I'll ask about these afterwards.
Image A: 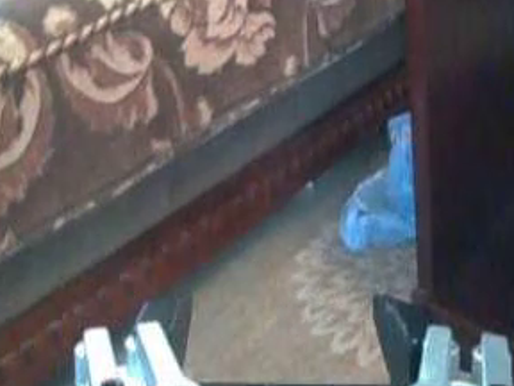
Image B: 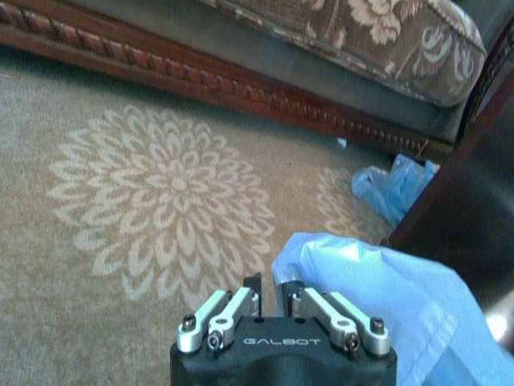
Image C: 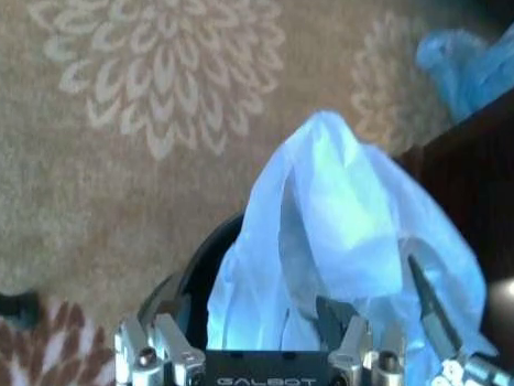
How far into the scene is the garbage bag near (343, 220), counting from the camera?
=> The distance from the camera to the garbage bag near (343, 220) is 236 millimetres.
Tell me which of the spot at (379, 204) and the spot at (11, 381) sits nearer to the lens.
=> Comparing the spot at (379, 204) and the spot at (11, 381), the smaller distance from the camera belongs to the spot at (379, 204).
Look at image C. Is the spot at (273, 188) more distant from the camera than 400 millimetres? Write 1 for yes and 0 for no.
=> 0
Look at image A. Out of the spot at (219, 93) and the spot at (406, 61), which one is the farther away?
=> Of the two, the spot at (219, 93) and the spot at (406, 61), the farther is the spot at (406, 61).
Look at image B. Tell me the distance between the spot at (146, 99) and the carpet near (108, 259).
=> In the real scene, the spot at (146, 99) and the carpet near (108, 259) are separated by 372 millimetres, point to point.
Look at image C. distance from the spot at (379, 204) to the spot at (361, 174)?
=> A straight line from the spot at (379, 204) to the spot at (361, 174) would be 19 millimetres long.
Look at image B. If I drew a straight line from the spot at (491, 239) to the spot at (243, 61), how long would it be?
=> From the spot at (491, 239) to the spot at (243, 61) it is 575 millimetres.
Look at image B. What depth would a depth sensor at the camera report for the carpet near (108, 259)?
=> From where the picture was taken, the carpet near (108, 259) is about 425 millimetres away.
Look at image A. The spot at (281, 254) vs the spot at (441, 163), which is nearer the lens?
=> Between the spot at (281, 254) and the spot at (441, 163), the one more in the foreground is the spot at (441, 163).
